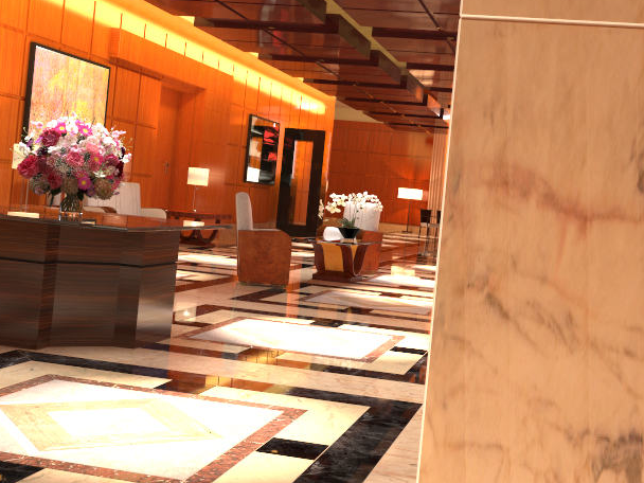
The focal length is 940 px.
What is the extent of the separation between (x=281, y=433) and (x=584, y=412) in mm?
3229

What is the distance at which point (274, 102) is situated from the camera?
21395mm

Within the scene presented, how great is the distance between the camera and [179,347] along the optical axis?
19.2ft

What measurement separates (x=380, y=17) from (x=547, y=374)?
36.3 ft

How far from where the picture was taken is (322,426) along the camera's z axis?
418 cm

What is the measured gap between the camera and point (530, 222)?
0.86 metres

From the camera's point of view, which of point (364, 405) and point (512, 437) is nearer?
point (512, 437)

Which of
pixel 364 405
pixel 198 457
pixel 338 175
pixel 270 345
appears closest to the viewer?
pixel 198 457

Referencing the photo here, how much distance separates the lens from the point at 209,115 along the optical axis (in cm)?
1732

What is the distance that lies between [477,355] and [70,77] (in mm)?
12589

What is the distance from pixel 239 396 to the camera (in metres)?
4.63

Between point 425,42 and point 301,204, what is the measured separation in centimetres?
1165

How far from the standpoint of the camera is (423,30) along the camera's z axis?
12603mm

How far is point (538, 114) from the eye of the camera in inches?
33.9

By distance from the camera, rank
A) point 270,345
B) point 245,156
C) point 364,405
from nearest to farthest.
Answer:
1. point 364,405
2. point 270,345
3. point 245,156

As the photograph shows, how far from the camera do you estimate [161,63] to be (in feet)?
49.7

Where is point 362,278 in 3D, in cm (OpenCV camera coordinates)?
(53, 47, 1209)

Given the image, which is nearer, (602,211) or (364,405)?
(602,211)

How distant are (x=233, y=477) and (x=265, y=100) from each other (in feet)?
58.6

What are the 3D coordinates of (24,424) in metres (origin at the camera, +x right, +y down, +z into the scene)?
(-1.17, 0.72, 3.84)

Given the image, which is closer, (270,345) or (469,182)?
(469,182)

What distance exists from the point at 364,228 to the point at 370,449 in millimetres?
9224

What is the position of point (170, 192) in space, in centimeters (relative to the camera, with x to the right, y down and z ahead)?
(-275, -90, 1726)
